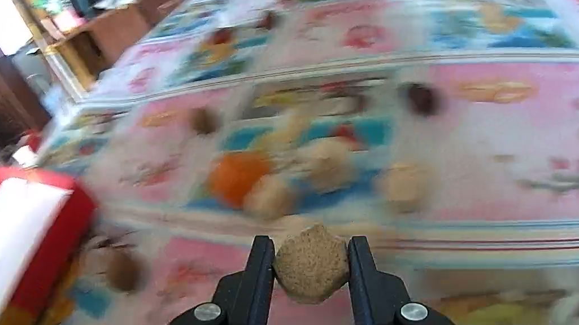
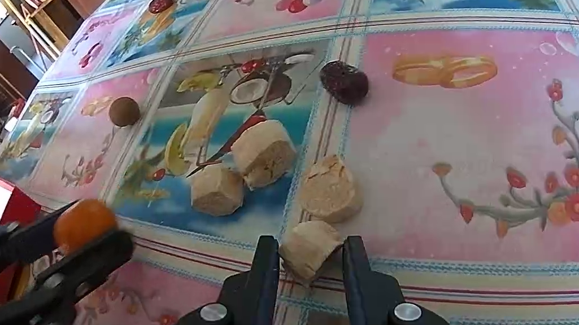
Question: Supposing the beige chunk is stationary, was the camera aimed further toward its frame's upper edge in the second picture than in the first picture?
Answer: No.

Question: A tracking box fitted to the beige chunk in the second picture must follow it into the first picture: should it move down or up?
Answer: Down.

